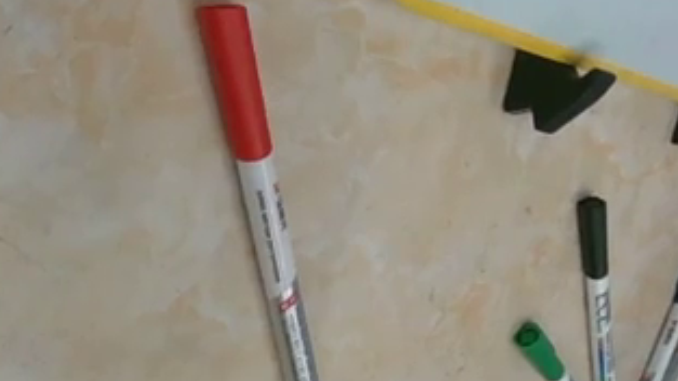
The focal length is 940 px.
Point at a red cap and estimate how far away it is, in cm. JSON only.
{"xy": [219, 18], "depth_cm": 22.9}
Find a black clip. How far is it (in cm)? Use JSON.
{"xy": [553, 92], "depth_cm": 32.9}
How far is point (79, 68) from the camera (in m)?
0.214
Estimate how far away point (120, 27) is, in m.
0.219
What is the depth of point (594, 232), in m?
0.414
